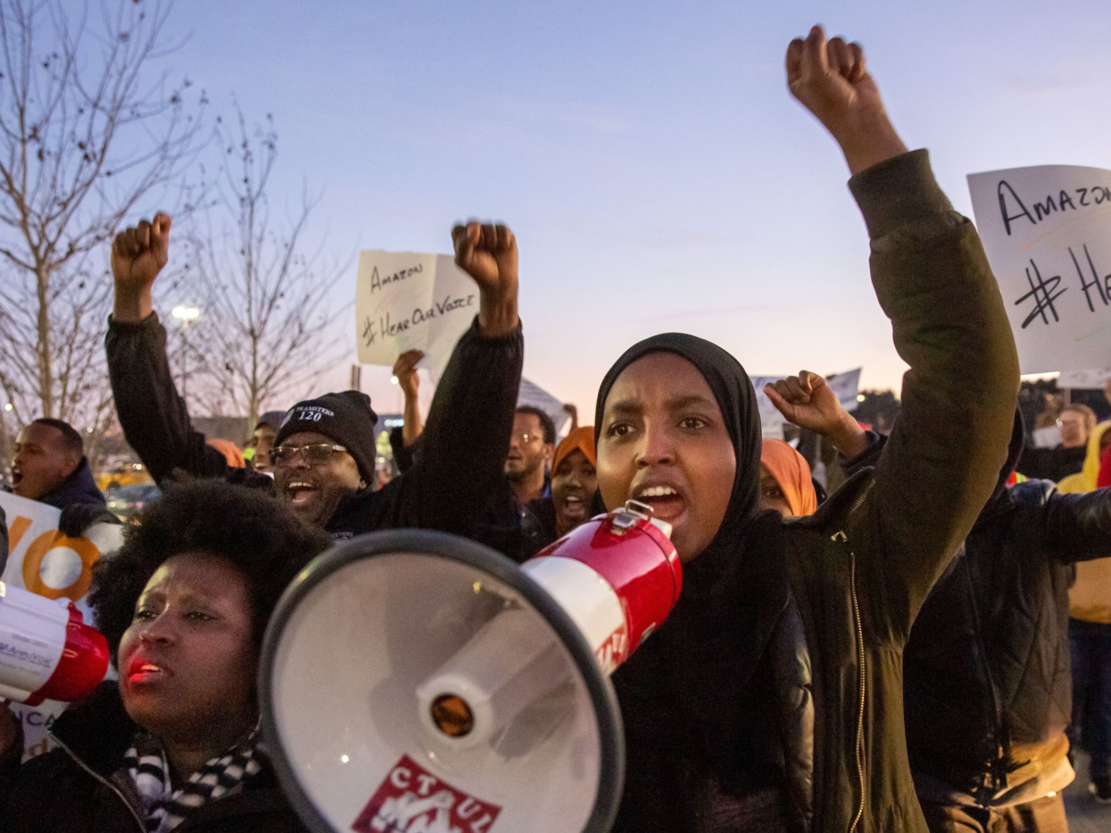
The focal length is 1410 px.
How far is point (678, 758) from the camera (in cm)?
136.8
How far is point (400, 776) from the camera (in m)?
1.169
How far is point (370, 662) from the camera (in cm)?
120.3
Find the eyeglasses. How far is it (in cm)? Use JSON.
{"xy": [306, 453], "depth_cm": 237.9}
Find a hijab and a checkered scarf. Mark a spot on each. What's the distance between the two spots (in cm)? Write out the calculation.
Hijab: pixel (714, 597), depth ≈ 141.7 cm
Checkered scarf: pixel (193, 790), depth ≈ 147.5 cm
Offset in the image plane ≈ 57.5 cm
Depth offset = 147.5 - 141.7 = 5.8 cm
Distance = √(offset in the image plane² + depth offset²) = √(57.5² + 5.8²) = 57.8 cm
